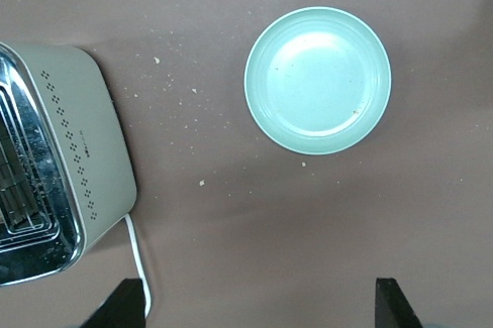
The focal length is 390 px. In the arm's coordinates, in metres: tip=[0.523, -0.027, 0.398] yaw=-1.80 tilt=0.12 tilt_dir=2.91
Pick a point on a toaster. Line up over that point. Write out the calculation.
Toaster: at (70, 154)
Where the gripper would land: (278, 124)
Gap right in the picture ≈ -0.213 m
Gap up in the picture ≈ -0.001 m
Picture right, in the arm's axes = (cos(yaw), sin(yaw)) = (cos(-1.80), sin(-1.80)) = (-0.227, -0.974)
Picture up, in the arm's axes = (-sin(yaw), cos(yaw)) = (0.974, -0.227)
Move = gap right × picture right + gap up × picture up = -0.213 × (-0.227, -0.974) + (-0.001) × (0.974, -0.227) = (0.047, 0.208) m
Target = tip + move = (0.523, -0.027) + (0.047, 0.208) = (0.570, 0.181) m
Distance to move = √(0.047² + 0.208²) = 0.213 m
Already lined up (within 0.02 m)? 0.213 ≥ 0.02, so no
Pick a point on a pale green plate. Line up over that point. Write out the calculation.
Pale green plate: at (317, 79)
Where the gripper would land: (278, 124)
Gap right in the picture ≈ 0.056 m
Gap up in the picture ≈ 0.061 m
Picture right, in the arm's axes = (cos(yaw), sin(yaw)) = (cos(-1.80), sin(-1.80)) = (-0.227, -0.974)
Picture up, in the arm's axes = (-sin(yaw), cos(yaw)) = (0.974, -0.227)
Move = gap right × picture right + gap up × picture up = 0.056 × (-0.227, -0.974) + 0.061 × (0.974, -0.227) = (0.047, -0.068) m
Target = tip + move = (0.523, -0.027) + (0.047, -0.068) = (0.570, -0.095) m
Distance to move = √(0.047² + (-0.068)²) = 0.083 m
Already lined up (within 0.02 m)? 0.083 ≥ 0.02, so no
